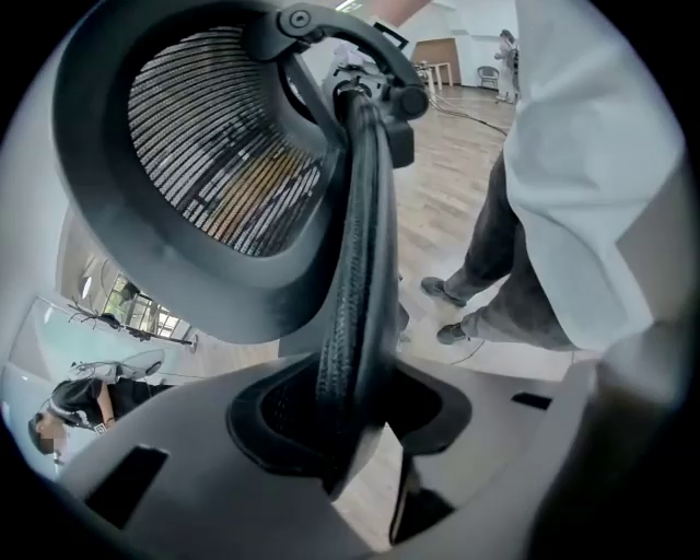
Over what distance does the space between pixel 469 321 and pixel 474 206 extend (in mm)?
969

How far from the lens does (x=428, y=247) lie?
3.675 feet

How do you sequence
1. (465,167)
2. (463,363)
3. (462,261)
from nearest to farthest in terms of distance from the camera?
(463,363)
(462,261)
(465,167)

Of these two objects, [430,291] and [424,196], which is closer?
[430,291]

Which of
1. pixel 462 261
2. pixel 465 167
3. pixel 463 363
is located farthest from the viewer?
pixel 465 167

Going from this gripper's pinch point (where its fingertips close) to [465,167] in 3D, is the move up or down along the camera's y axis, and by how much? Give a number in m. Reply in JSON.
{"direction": "up", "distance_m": 1.123}

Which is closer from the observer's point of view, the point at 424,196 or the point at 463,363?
the point at 463,363

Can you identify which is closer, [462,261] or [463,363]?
[463,363]

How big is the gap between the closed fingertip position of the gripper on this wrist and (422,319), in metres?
0.99

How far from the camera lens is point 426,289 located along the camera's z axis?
3.254ft

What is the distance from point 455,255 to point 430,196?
0.62 m

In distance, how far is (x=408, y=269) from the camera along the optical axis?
1.12 m

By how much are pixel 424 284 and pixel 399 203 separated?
2.641ft

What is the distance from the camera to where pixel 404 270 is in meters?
1.13

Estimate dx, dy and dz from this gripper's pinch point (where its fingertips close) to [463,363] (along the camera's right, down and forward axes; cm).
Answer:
(65.5, 45.7, 66.2)

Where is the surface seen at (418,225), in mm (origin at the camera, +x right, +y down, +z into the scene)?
(556, -397, 1222)

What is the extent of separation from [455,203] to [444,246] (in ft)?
1.44

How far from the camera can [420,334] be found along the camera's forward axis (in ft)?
3.07

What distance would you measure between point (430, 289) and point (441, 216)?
0.64 meters

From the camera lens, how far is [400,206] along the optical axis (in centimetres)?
136.2

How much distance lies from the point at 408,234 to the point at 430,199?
0.42 meters

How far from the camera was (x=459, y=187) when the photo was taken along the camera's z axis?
1.20m

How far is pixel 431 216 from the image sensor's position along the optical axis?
1207mm

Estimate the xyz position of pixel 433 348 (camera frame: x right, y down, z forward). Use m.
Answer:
(0.510, 0.436, 0.874)

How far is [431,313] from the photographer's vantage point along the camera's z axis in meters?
0.95

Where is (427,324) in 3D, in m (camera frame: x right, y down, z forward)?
(0.487, 0.302, 0.941)
